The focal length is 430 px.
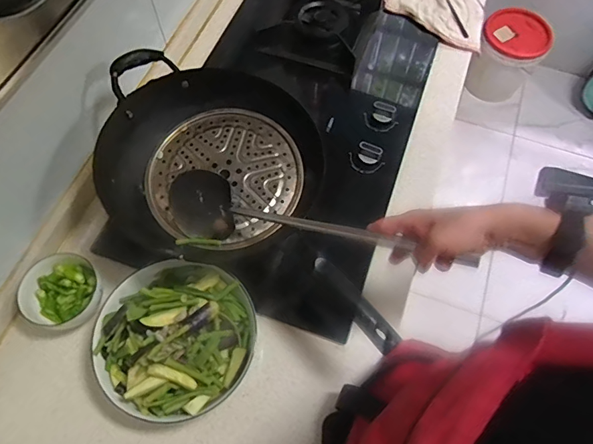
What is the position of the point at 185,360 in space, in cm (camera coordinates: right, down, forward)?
(-14.2, 17.7, 55.2)

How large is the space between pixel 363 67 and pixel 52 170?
1860mm

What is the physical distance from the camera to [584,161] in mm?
1484

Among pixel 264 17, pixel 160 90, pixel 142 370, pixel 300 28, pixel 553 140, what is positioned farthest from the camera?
pixel 553 140

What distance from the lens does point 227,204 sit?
59.4cm

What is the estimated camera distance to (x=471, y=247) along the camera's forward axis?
1.508 feet

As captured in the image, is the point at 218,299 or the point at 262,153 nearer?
the point at 218,299

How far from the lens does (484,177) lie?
1.566 metres

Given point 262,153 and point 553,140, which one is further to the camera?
point 553,140

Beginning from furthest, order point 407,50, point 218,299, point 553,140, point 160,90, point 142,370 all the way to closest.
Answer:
1. point 407,50
2. point 553,140
3. point 160,90
4. point 218,299
5. point 142,370

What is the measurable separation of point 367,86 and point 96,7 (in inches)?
71.62

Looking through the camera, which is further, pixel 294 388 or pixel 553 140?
pixel 553 140

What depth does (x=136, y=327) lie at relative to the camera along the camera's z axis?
571mm

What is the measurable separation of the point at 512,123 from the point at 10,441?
1662 millimetres

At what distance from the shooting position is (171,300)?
0.584m

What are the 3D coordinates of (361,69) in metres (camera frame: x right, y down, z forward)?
(0.335, -0.789, 2.239)

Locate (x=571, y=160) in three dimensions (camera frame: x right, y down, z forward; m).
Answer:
(0.954, -0.215, 1.499)

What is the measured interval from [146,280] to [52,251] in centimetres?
17.5

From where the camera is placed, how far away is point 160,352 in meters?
0.539

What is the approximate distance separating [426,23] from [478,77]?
32.20 inches

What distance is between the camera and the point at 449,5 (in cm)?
93.4

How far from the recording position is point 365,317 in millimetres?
511

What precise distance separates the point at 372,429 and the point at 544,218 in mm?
263
